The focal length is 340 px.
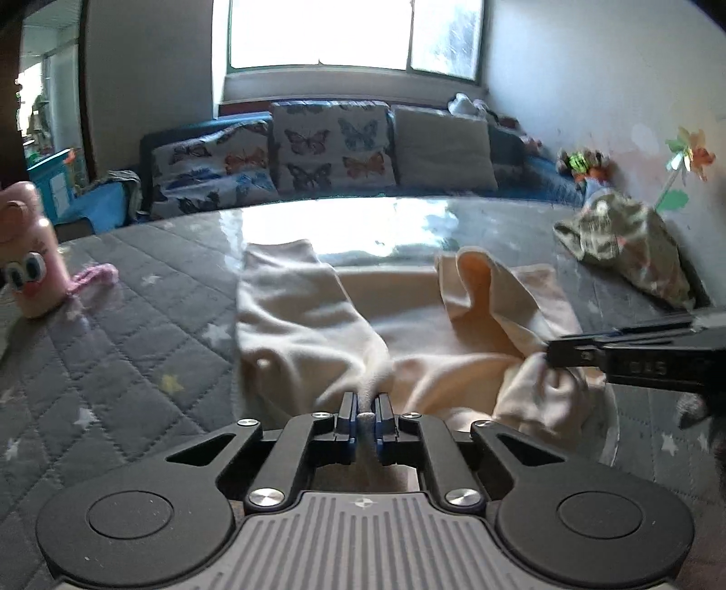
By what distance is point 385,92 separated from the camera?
213.2 cm

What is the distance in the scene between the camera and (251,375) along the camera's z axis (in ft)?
0.709

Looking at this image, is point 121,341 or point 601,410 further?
point 121,341

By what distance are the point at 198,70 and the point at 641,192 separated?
2.459 metres

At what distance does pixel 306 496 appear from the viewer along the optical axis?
61 mm

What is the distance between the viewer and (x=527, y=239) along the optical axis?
0.455 metres

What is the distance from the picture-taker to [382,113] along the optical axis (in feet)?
5.005

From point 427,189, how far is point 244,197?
3.049 feet

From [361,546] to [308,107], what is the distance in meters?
1.781

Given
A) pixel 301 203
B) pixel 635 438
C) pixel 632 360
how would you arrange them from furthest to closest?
pixel 301 203
pixel 635 438
pixel 632 360

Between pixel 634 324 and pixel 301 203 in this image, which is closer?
pixel 634 324

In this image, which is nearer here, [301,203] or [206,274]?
[206,274]

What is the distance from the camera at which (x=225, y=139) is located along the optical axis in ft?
4.476

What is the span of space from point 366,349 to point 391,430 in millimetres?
120

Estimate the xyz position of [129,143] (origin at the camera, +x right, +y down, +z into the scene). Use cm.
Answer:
(-131.4, -97.3, 133.6)

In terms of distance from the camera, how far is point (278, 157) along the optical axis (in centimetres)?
149.3

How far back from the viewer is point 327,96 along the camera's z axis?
77.46 inches

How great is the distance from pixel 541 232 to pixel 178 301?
522 millimetres

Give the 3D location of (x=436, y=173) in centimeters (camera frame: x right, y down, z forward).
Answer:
(38.2, -79.3, 168.8)

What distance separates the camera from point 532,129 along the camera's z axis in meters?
1.949

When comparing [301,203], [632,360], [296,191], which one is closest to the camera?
[632,360]

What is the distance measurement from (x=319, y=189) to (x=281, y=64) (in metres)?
1.366

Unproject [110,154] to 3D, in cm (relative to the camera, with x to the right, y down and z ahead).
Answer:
(-144.7, -92.9, 132.6)
